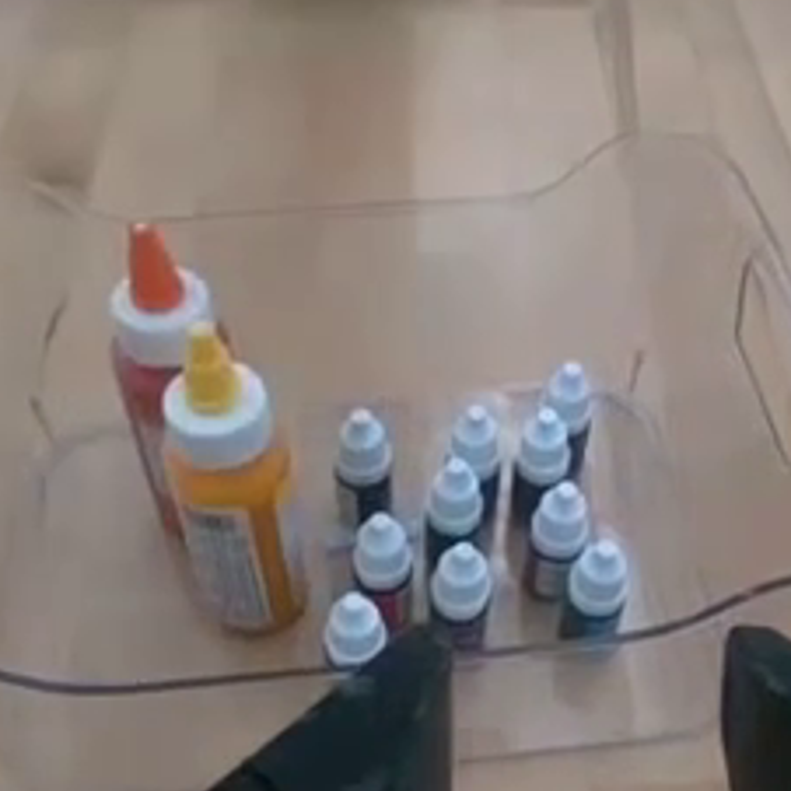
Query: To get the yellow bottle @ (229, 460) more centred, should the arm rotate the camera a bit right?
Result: no
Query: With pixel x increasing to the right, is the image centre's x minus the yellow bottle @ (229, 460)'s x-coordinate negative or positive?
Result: positive
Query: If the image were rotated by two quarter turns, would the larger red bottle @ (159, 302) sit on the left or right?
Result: right
